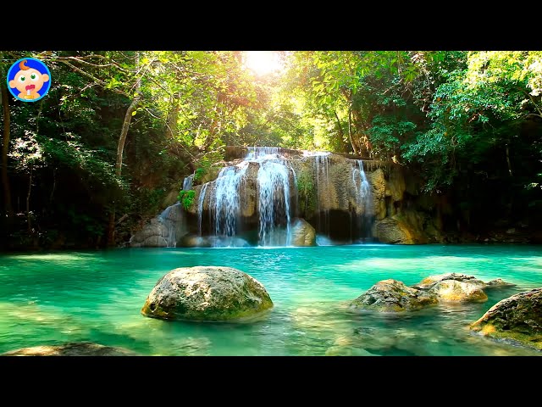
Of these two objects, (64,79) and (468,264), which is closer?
(468,264)

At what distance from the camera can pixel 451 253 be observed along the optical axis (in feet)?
42.7

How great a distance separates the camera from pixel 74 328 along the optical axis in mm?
4277

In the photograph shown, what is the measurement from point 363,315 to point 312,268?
4544 mm

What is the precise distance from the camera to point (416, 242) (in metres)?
17.5

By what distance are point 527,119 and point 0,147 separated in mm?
20183

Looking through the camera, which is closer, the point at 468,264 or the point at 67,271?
the point at 67,271

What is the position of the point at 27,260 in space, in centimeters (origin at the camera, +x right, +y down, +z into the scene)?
(-621, 146, 1047)

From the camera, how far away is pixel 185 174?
1884cm

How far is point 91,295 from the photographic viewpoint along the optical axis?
6.18 m

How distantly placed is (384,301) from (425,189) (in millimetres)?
15095

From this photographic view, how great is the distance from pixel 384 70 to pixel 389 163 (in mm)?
4903

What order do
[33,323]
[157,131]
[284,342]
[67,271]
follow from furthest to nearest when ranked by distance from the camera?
[157,131], [67,271], [33,323], [284,342]

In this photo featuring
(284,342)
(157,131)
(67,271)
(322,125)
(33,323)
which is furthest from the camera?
(322,125)

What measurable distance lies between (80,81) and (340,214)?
11235 mm

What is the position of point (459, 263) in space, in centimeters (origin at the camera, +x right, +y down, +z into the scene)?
(487, 154, 1061)

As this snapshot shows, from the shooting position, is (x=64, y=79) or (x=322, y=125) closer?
(x=64, y=79)

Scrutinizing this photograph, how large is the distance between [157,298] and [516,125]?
16813 mm

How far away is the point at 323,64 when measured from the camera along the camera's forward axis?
18.5 feet

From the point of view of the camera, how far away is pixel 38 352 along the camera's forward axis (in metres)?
3.06

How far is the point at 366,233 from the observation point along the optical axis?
18031 millimetres

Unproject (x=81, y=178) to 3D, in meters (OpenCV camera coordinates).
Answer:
(-6.34, -0.84, 13.75)

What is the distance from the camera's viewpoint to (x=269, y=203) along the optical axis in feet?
55.9
